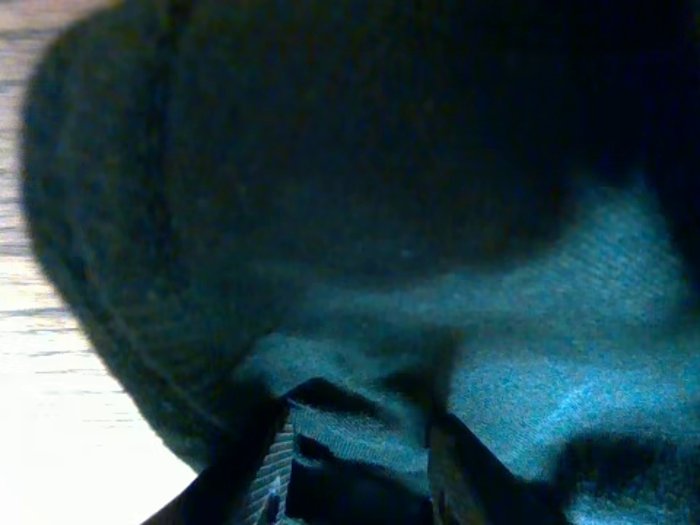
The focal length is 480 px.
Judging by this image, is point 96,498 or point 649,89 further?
point 96,498

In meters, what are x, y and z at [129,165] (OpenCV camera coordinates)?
(-0.033, -0.014, 0.071)

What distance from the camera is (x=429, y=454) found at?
97 millimetres

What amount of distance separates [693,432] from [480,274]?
0.068m

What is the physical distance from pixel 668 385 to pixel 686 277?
28 millimetres

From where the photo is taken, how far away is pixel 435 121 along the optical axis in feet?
0.213

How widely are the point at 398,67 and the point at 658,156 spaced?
0.040 meters

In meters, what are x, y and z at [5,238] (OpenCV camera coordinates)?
(-0.053, -0.004, 0.074)

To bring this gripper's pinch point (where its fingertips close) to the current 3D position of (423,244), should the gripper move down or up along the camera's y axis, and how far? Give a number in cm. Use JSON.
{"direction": "up", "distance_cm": 3.7}

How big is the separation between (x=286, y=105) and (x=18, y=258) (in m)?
0.051

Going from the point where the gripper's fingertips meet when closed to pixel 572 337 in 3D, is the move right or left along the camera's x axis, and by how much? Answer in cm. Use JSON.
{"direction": "right", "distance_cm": 3.9}

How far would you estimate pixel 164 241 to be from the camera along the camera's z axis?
0.078 m

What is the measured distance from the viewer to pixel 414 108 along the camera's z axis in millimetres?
64

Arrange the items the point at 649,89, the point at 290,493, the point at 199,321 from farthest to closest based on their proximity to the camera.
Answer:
the point at 290,493 → the point at 199,321 → the point at 649,89

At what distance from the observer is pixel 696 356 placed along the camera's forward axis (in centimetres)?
8.8

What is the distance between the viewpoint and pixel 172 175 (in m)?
0.072

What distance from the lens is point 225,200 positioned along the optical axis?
0.073 metres

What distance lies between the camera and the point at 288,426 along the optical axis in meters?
0.096

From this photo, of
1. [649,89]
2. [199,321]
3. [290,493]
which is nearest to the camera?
[649,89]

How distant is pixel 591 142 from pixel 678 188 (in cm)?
1.7

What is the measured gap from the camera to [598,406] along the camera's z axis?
9.6cm

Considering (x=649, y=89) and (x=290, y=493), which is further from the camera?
(x=290, y=493)

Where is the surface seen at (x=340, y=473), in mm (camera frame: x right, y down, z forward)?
(-2, 50, 112)

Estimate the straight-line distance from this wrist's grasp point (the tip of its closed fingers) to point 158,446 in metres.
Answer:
0.046

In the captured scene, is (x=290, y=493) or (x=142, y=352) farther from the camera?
(x=290, y=493)

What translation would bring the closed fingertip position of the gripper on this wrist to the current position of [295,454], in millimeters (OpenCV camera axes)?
(-14, 9, 11)
